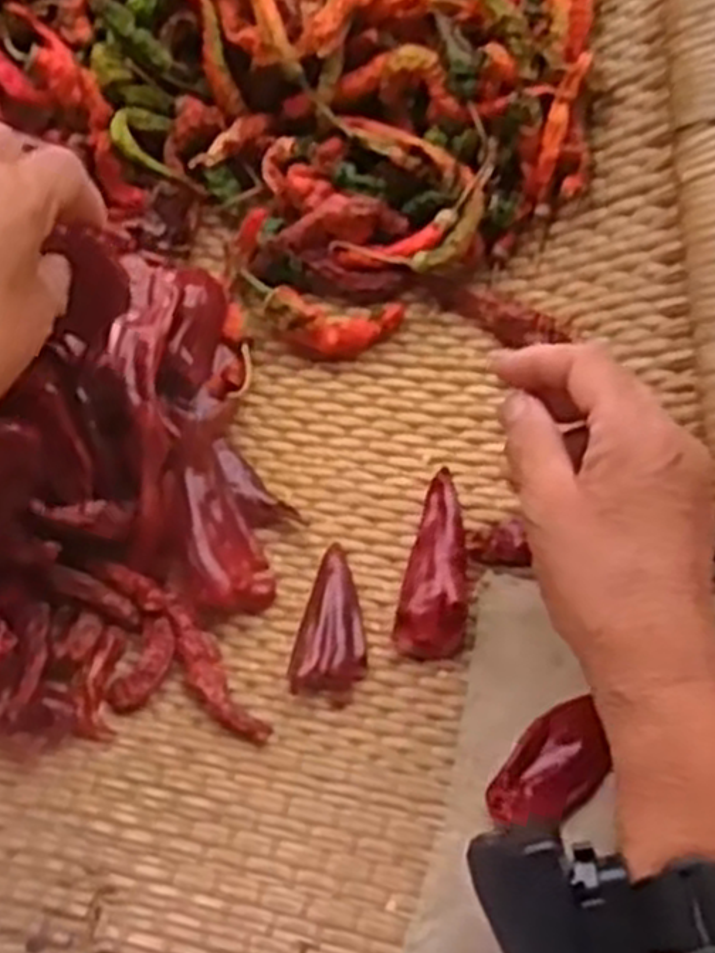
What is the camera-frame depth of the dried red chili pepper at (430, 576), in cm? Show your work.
Edges: (446, 468), (417, 660)
Real span across the view ≈ 8.1 cm
Apparent span = √((446 − 417)² + (660 − 468)²) = 194 px
Focal length ≈ 1090 px
Distance from the camera = focal length × real span / apparent span = 1090 × 8.1 / 194 = 45.5 cm
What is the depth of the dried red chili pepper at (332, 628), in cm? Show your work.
Edges: (339, 544), (302, 693)
Real span across the view ≈ 6.3 cm
Apparent span = √((339 − 302)² + (693 − 544)²) = 154 px
Distance from the camera = focal length × real span / apparent span = 1090 × 6.3 / 154 = 44.6 cm
